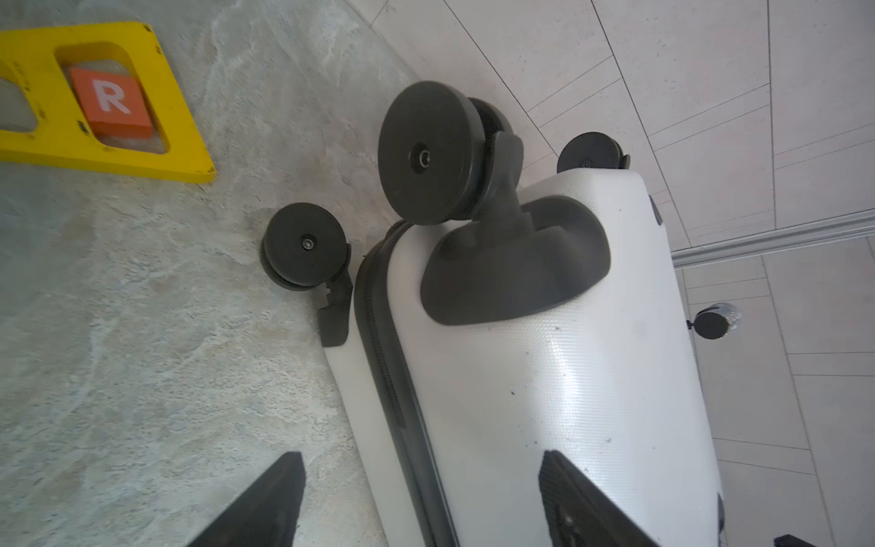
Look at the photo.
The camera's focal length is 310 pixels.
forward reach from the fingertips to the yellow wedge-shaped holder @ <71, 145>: 12 cm
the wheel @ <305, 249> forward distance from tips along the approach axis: 15 cm
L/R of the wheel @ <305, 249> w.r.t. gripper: left
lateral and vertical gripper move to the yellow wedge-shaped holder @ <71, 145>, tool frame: 20 cm to the left, then 8 cm up
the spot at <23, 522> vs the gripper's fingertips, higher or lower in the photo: lower
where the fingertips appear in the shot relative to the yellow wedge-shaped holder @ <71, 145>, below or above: below
